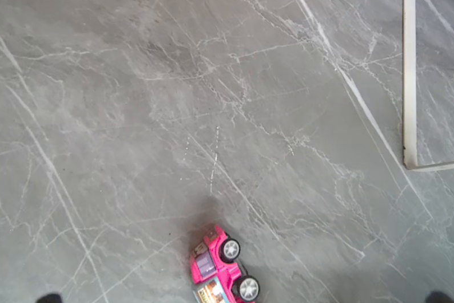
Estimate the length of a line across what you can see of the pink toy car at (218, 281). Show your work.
Physical size ~ 2.9 cm
Edges: (195, 293), (243, 269)
Size in pixels = sqrt((243 - 195)**2 + (293 - 269)**2) = 54 px
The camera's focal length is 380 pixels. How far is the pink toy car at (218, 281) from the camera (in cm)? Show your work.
Distance = focal length * physical size / size in pixels = 380 * 2.9 / 54 = 20.4 cm
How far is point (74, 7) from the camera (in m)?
0.245
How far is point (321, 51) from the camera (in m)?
0.300
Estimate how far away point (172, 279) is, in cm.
23.3
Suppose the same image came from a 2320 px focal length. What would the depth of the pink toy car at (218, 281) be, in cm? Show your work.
Distance = focal length * physical size / size in pixels = 2320 * 2.9 / 54 = 124.6 cm
